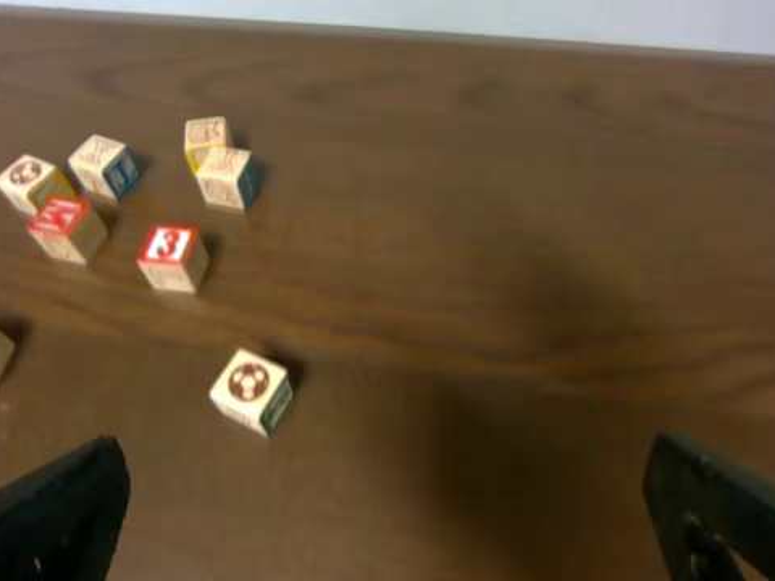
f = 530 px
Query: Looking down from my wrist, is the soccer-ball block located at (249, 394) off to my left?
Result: yes
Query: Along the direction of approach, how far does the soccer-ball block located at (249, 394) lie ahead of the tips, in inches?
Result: Moving straight along its axis, the tool tip reaches the level of the soccer-ball block located at (249, 394) after 5.8 inches.
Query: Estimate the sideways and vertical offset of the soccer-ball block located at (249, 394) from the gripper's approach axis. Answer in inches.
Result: The in-plane displacement from the gripper axis to the soccer-ball block located at (249, 394) amounts to 2.6 inches to the left and 3.5 inches down.
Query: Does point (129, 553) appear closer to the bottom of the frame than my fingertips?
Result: Yes.
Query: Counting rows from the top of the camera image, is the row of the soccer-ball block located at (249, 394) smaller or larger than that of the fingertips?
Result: The row number is smaller for the soccer-ball block located at (249, 394).
